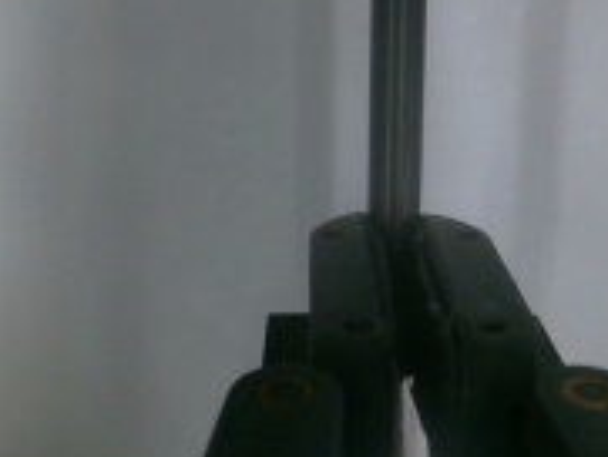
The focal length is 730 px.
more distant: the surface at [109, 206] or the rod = The surface at [109, 206]
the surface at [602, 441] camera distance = 59 mm
